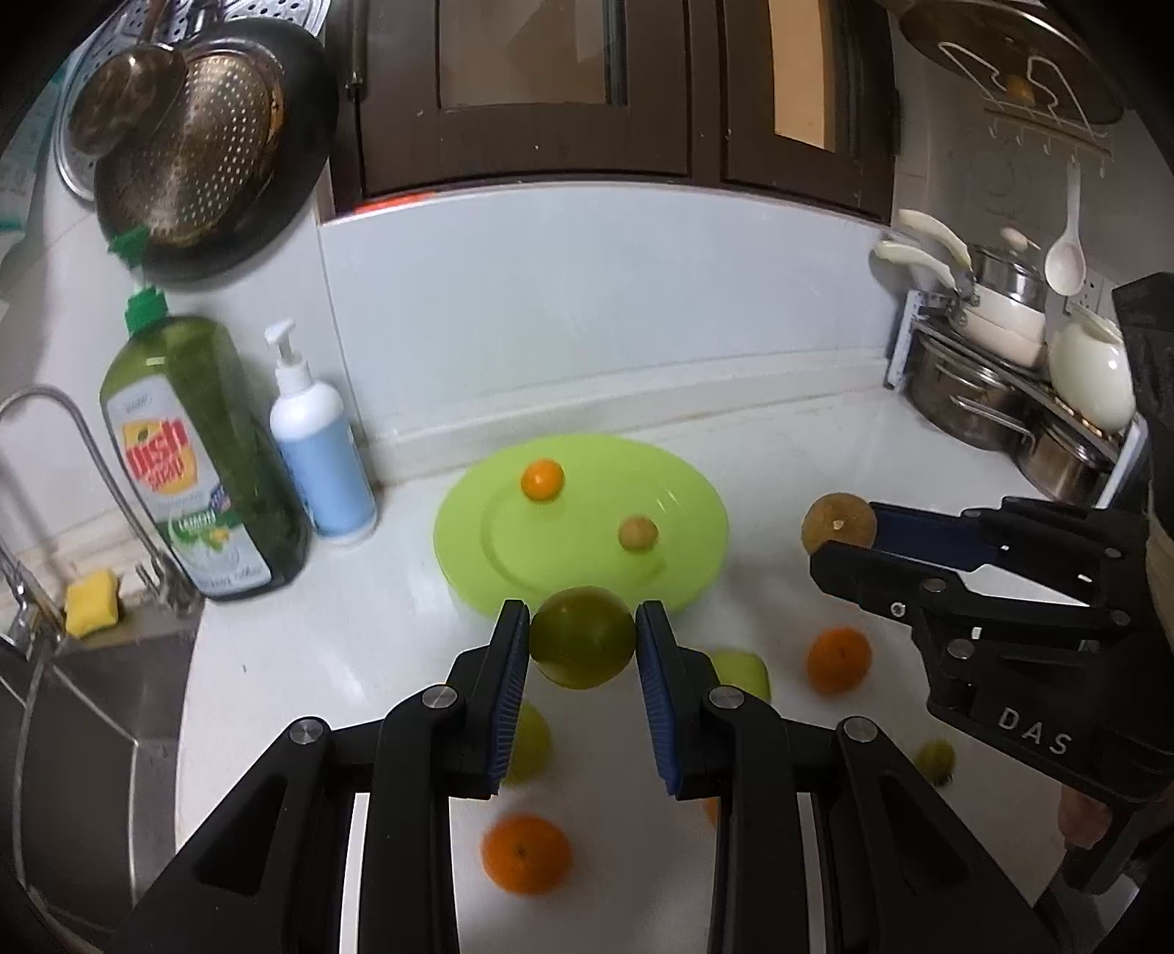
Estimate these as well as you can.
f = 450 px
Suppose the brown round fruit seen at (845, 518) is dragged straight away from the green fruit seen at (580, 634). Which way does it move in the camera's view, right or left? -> right
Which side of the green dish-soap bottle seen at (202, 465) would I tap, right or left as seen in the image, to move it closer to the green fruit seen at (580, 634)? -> left
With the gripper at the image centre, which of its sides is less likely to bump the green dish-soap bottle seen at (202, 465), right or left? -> right
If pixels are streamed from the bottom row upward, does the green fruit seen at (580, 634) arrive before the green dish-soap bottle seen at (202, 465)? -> yes
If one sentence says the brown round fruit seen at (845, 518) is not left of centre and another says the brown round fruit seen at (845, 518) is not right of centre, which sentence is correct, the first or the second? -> the first
